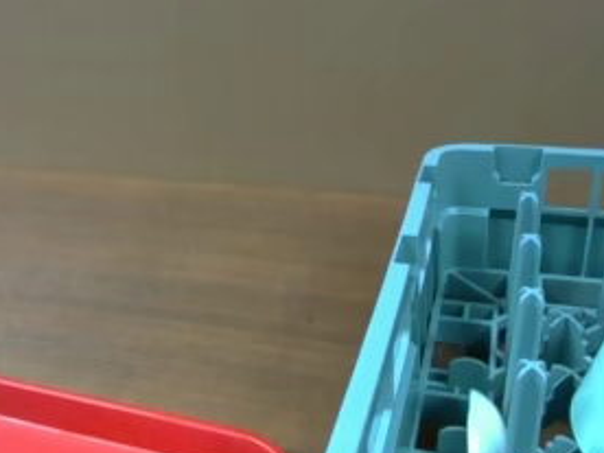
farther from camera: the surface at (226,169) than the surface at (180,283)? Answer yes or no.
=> yes
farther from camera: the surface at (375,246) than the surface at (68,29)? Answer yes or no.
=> no
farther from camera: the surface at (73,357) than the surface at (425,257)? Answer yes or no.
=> yes
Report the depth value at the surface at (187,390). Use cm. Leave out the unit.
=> 40.3
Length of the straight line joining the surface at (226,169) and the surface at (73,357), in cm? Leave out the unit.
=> 28.1
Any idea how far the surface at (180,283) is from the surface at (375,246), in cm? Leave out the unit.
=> 15.2
